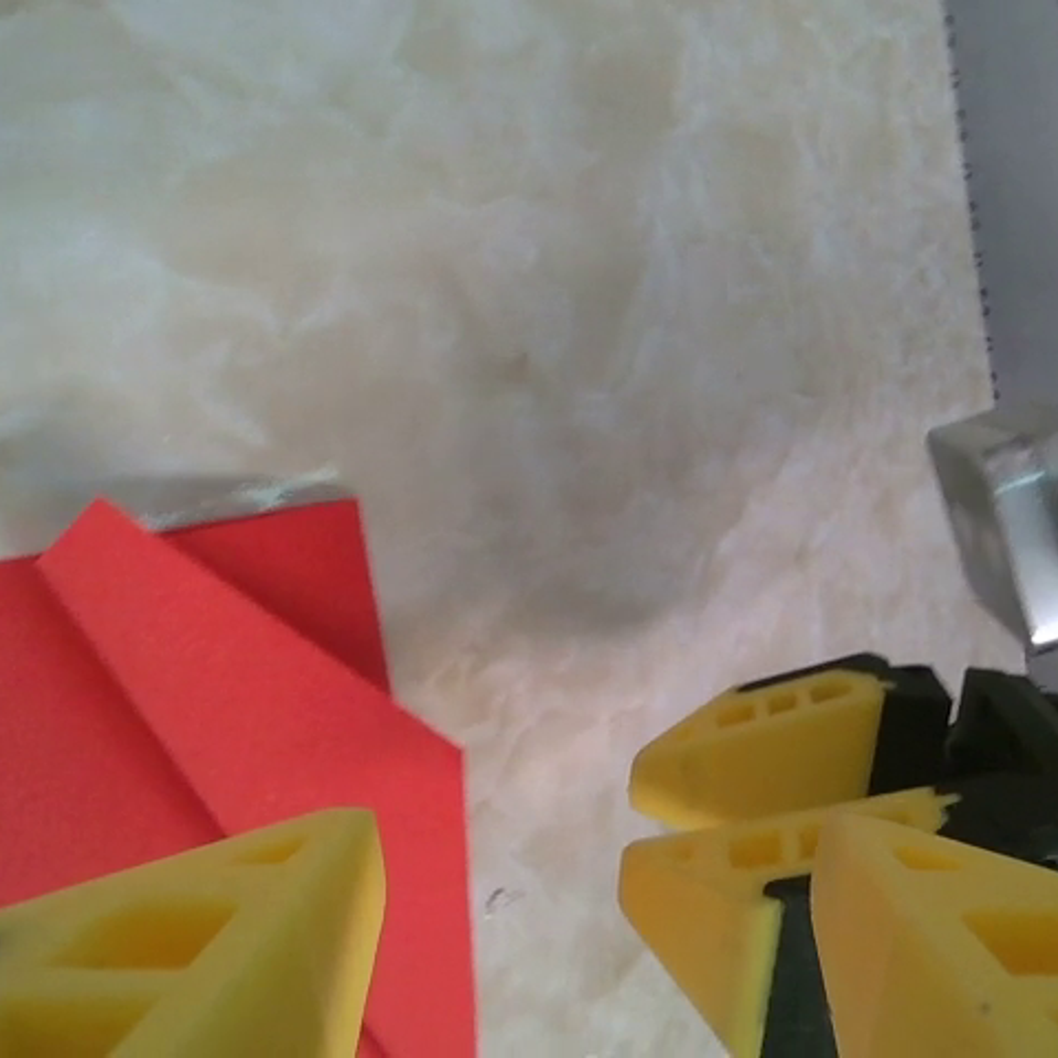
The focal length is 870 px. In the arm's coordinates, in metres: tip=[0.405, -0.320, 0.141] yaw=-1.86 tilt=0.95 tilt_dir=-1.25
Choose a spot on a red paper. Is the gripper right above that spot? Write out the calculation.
Red paper: pixel (190, 706)
Going straight down, the gripper lands at: (140, 715)
Offset right in the image: about 0.008 m
Offset up in the image: about 0.001 m
Image right, in the arm's axes = (cos(yaw), sin(yaw)) = (cos(-1.86), sin(-1.86)) = (-0.285, -0.958)
Image up, in the arm's axes = (-sin(yaw), cos(yaw)) = (0.958, -0.285)
Move = offset right * image right + offset up * image up = 0.008 * (-0.285, -0.958) + 0.001 * (0.958, -0.285) = (-0.001, -0.008) m
New position = tip + move = (0.405, -0.320) + (-0.001, -0.008) = (0.404, -0.328) m
Distance to move = sqrt((-0.001)^2 + (-0.008)^2) = 0.008 m
Lined up (within 0.02 m)? 0.008 < 0.02, so yes
